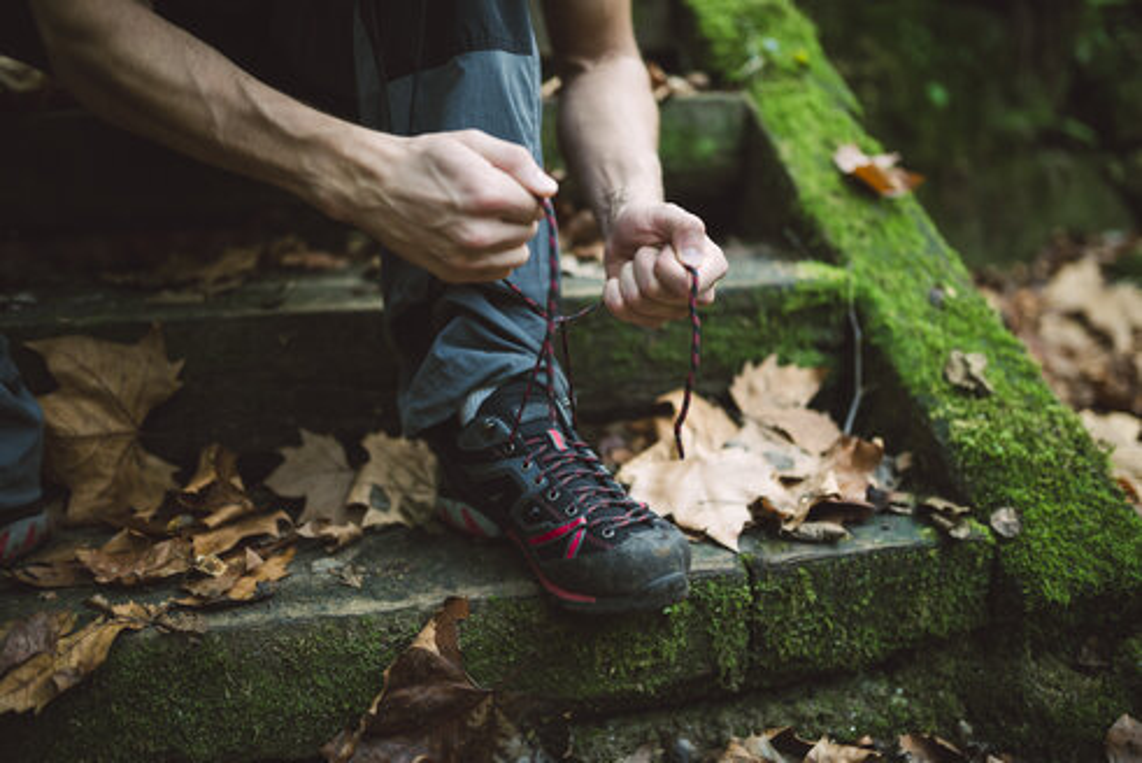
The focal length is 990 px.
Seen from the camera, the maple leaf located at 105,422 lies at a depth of 97.6cm.
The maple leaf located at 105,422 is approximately 17.2cm in width.
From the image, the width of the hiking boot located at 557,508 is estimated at 10.1cm.
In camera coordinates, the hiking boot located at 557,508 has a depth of 82.8cm.
